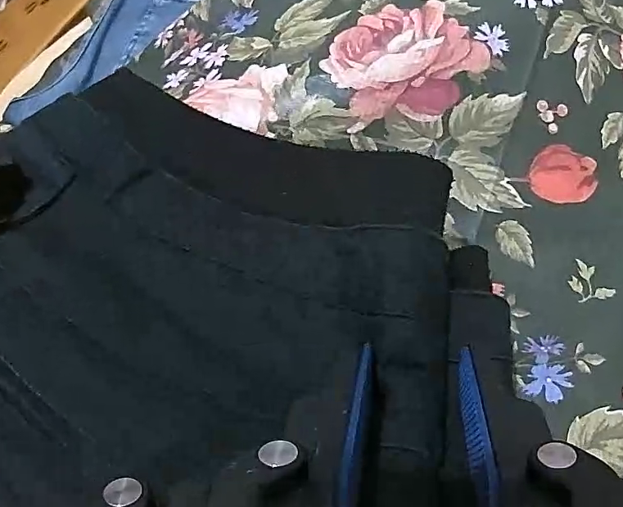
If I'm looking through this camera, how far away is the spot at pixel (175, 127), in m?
0.177 meters
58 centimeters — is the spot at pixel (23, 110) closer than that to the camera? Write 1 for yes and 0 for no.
1
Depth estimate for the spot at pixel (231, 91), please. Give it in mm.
199 millimeters
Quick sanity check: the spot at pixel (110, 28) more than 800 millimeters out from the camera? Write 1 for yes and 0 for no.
0
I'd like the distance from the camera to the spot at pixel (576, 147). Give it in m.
0.175 meters
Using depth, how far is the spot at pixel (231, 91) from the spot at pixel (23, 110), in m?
0.310 meters
